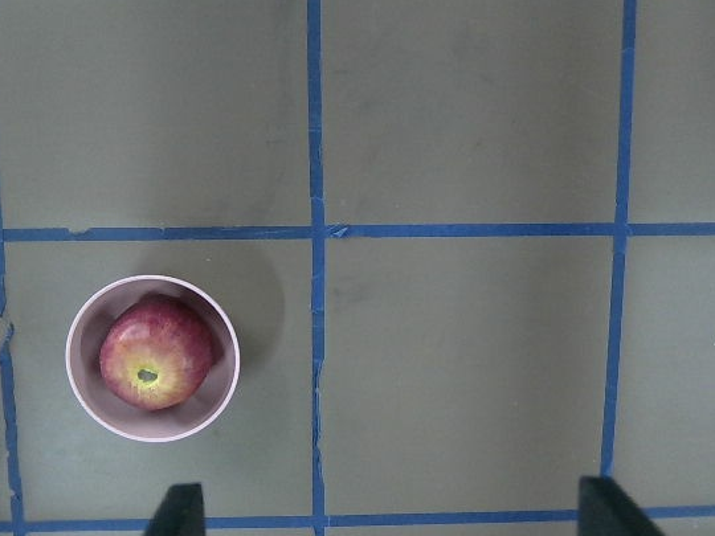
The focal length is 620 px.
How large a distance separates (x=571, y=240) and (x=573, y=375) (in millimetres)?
108

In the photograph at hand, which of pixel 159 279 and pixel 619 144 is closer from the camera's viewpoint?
pixel 159 279

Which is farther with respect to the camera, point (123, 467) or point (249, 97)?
point (123, 467)

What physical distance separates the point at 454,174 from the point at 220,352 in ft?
0.722

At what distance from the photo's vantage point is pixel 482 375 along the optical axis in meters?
0.489

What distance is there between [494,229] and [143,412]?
295 millimetres

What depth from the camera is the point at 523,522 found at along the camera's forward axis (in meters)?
0.509

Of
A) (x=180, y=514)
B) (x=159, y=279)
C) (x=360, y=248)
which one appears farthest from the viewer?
(x=360, y=248)

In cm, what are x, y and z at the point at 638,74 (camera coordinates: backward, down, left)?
(-46.5, -14.4, -21.0)

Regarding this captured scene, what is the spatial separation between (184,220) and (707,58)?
41.0 cm

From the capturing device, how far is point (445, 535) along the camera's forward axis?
507mm

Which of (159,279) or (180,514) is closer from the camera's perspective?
(180,514)

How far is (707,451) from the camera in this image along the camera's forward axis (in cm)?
51.0

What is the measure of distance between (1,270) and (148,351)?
0.496ft

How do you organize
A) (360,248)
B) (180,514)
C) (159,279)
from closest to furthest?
(180,514) < (159,279) < (360,248)

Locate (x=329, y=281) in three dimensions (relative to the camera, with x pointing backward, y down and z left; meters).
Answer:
(-0.473, 0.010, 0.022)

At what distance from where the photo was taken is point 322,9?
44.6 cm

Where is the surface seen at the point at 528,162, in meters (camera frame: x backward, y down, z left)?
(-0.469, -0.080, -0.129)

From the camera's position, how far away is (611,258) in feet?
1.583

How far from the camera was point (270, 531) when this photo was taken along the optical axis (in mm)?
498

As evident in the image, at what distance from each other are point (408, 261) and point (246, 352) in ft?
0.474

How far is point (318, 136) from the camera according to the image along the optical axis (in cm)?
45.8

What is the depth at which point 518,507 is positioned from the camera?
50.7 cm
